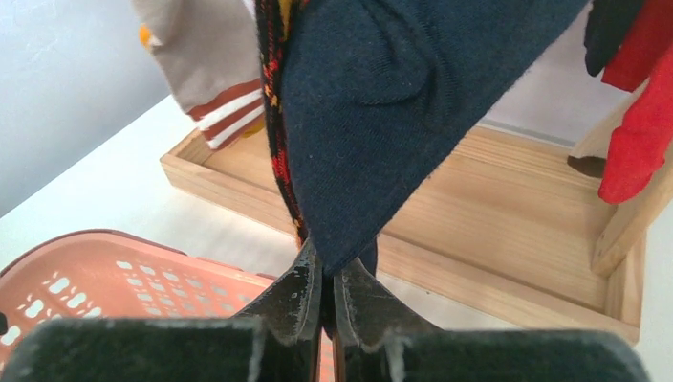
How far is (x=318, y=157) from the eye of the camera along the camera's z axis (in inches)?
3.65

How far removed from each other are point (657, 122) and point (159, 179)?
0.576 meters

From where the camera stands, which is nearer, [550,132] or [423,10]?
[423,10]

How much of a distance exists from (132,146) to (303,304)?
2.180ft

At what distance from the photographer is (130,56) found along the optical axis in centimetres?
72.3

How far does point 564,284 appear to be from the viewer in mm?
442

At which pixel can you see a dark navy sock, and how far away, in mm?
(422, 91), 89 mm

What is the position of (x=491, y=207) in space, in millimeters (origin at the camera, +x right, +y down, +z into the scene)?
(196, 21, 521)

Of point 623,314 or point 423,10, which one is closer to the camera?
point 423,10

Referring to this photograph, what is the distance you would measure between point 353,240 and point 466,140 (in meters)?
0.516

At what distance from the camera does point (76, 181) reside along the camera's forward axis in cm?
61.0

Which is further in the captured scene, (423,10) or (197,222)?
(197,222)

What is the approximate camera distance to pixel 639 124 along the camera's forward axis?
287mm

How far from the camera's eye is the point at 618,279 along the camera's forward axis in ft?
1.341

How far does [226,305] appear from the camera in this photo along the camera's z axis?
328 mm

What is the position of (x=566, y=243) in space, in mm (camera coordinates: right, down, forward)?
(267, 61, 479)

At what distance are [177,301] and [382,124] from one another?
1.046 ft

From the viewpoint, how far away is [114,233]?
31.3cm
